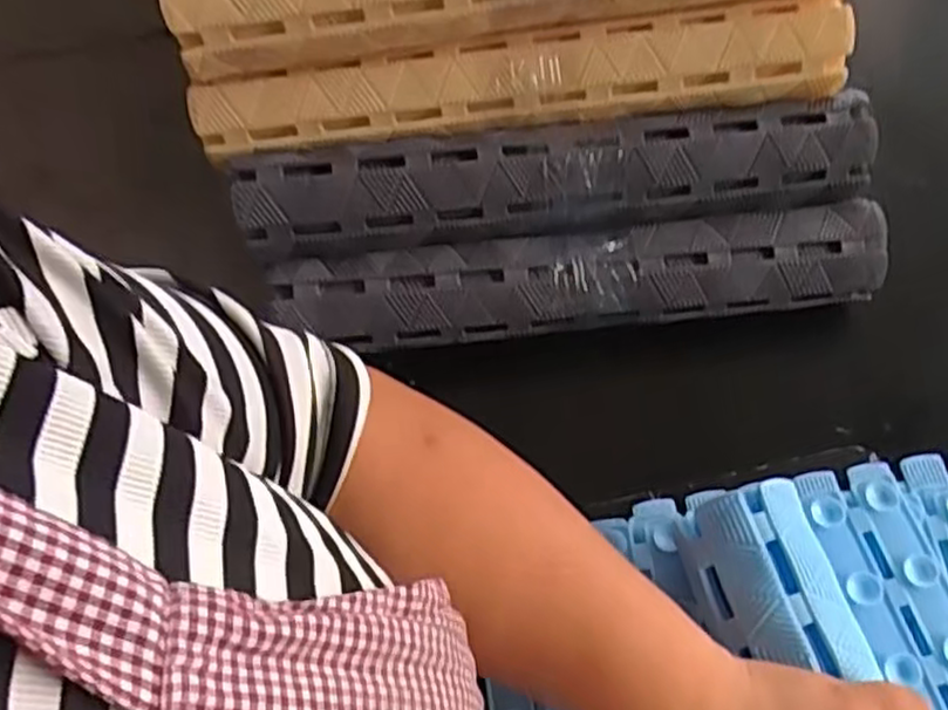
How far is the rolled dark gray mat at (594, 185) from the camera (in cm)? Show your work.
Edges: (232, 214), (878, 141)
Real span ~ 41.1 cm
Apparent span = sqrt((878 - 232)**2 + (214 - 141)**2) = 650 px
Focal length ~ 830 px
Depth = focal length * real span / apparent span = 830 * 41.1 / 650 = 52.5 cm
